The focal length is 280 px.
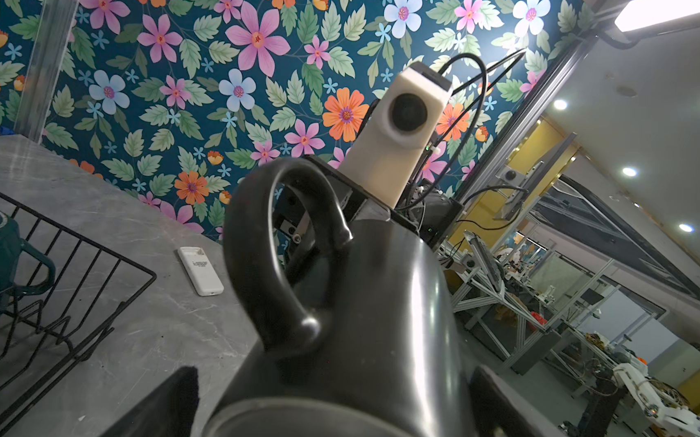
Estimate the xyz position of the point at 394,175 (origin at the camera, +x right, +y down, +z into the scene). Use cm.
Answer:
(3.0, -2.8, 19.3)

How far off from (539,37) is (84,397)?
106.2cm

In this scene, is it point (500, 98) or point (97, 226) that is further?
point (500, 98)

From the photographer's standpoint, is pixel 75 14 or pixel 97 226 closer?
pixel 97 226

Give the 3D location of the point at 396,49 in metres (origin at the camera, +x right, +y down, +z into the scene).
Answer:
(0.107, -0.379, 0.674)

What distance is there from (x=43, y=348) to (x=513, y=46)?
1.022 metres

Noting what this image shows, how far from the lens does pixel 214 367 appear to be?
0.429m

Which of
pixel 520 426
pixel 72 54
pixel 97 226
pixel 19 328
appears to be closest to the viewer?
pixel 520 426

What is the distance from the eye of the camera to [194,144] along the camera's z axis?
0.689 meters

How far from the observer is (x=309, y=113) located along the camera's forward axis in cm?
69.9

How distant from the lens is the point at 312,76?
0.672m

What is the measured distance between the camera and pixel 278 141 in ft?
2.340

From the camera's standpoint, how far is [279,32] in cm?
63.6

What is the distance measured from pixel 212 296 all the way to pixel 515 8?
91.6cm

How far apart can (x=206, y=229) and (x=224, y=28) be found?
18.75 inches

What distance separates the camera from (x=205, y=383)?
0.401 m

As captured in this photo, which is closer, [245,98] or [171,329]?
[171,329]

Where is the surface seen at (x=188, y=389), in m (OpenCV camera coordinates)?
(-0.052, 0.052, 0.084)

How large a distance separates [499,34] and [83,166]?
1.086 m

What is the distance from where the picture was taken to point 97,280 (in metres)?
0.422

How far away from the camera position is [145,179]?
2.295 feet

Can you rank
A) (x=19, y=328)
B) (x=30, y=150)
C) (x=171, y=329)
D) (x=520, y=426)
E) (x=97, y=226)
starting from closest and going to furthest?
(x=520, y=426) → (x=19, y=328) → (x=171, y=329) → (x=97, y=226) → (x=30, y=150)

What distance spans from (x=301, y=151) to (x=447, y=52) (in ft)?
1.390
